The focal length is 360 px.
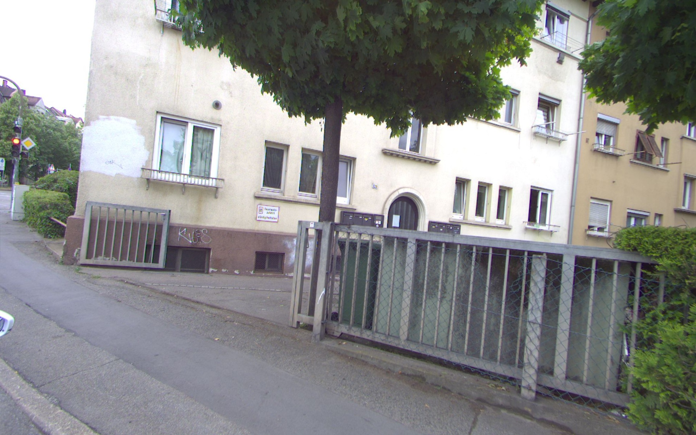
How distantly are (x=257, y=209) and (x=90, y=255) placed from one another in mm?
3159

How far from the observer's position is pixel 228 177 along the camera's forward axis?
7.63 metres

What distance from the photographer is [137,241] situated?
22.3 feet

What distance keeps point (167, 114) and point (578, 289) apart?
24.2 feet

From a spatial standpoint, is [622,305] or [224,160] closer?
[622,305]

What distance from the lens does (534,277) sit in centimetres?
297

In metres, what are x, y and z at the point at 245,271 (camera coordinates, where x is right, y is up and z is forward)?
(-2.26, -0.93, 7.75)

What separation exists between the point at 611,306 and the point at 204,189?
23.0 ft

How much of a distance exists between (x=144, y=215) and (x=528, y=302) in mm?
6857

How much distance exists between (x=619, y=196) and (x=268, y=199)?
1302 centimetres

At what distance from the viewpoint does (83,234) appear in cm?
640

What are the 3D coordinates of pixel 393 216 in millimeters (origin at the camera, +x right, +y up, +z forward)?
(1188, 280, 9578)

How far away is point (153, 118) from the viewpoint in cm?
699

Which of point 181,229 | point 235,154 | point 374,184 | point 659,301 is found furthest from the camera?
point 374,184

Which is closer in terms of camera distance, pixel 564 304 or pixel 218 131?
pixel 564 304

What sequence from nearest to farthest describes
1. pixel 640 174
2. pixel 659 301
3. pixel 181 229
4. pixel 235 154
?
1. pixel 659 301
2. pixel 181 229
3. pixel 235 154
4. pixel 640 174

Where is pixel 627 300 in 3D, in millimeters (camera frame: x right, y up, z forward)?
(2138, -543, 2752)

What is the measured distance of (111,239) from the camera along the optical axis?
666cm

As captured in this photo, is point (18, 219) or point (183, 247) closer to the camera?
point (183, 247)

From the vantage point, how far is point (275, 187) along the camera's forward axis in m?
8.31

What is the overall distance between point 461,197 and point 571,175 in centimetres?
472

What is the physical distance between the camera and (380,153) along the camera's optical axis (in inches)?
361

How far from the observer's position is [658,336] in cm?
251
